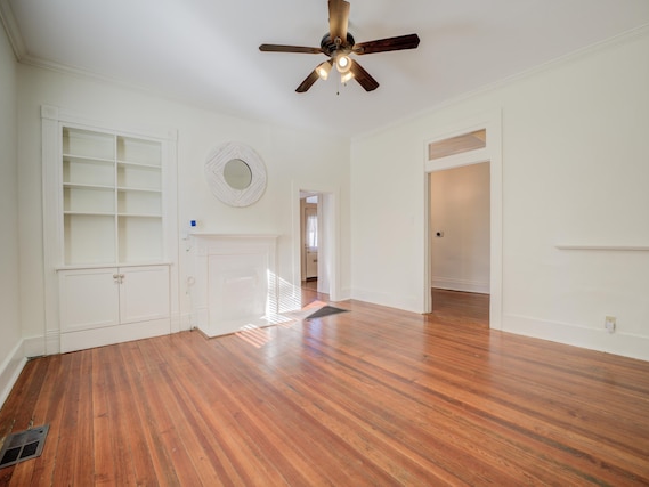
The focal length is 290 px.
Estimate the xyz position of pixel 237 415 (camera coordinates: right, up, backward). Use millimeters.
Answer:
(-585, -1150, -1921)

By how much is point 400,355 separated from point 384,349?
0.65 feet

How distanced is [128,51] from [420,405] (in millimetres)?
4044

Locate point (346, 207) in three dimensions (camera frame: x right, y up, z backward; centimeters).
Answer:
(40, 70, -558)

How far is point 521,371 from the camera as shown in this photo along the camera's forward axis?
8.49ft

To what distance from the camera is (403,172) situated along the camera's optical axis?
4777 mm

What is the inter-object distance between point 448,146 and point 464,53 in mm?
2355

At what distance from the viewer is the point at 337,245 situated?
17.8ft

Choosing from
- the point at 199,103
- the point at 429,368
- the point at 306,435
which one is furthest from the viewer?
the point at 199,103

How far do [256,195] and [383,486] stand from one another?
12.4ft

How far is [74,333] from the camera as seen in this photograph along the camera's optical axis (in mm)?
2986

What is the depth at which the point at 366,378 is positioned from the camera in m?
2.44

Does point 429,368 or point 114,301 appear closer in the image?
point 429,368

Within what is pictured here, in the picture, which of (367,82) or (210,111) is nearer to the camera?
(367,82)

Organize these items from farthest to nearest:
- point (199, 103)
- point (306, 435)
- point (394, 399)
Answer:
point (199, 103) → point (394, 399) → point (306, 435)

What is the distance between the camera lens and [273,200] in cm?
460

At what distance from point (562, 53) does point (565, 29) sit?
0.46 m

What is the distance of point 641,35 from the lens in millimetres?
2776

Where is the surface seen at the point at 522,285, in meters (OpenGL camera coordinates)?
(2.34, -0.50, -3.54)

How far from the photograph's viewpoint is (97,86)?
3.18 m

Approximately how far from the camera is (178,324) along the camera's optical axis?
365 cm

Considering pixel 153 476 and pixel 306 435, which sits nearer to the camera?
pixel 153 476

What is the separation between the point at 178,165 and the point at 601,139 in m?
4.72
